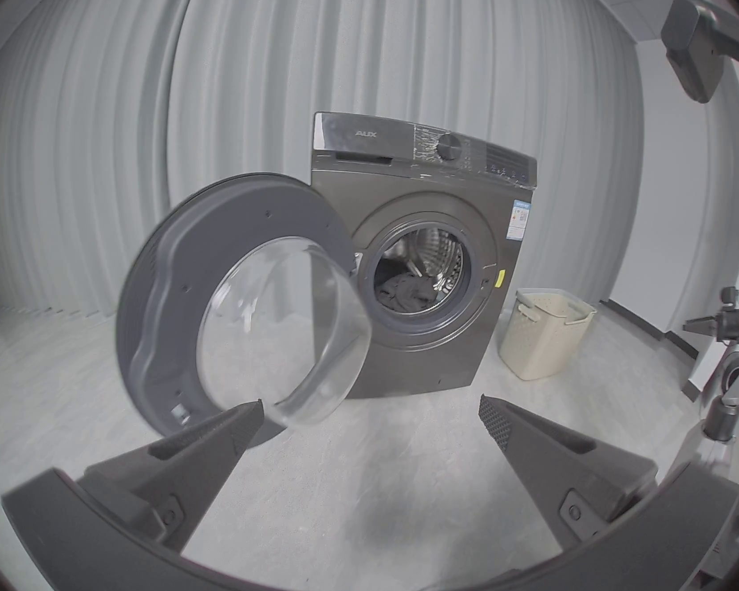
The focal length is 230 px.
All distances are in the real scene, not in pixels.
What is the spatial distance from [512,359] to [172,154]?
175.7 cm

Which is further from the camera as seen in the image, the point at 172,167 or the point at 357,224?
the point at 172,167

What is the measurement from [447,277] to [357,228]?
1.215ft

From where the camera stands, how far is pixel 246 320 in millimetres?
242

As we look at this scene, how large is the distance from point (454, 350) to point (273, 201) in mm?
687

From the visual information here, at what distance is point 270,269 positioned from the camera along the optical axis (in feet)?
0.84

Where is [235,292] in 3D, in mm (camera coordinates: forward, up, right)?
(231, 3, -148)

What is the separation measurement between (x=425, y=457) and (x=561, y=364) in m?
0.82

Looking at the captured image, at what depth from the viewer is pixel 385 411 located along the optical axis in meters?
0.74

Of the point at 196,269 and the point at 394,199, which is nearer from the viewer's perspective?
the point at 196,269

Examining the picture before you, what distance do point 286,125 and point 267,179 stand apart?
0.82 metres

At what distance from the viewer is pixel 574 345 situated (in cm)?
84.7

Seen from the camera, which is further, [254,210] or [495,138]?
[495,138]

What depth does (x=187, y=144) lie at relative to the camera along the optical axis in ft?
2.34

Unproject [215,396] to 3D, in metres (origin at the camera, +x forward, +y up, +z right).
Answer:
(0.242, -0.128, -0.192)

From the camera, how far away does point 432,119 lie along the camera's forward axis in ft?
2.80

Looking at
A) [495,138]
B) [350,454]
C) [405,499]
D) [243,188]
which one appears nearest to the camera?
[243,188]

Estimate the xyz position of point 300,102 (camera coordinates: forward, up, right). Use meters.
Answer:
(0.736, 0.787, -0.280)

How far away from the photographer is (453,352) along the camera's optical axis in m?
0.73

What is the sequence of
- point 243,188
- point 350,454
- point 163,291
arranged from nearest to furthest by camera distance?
point 163,291, point 243,188, point 350,454

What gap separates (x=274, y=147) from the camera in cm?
80.8

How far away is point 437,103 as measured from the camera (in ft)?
2.67

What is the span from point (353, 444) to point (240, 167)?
1.15 metres
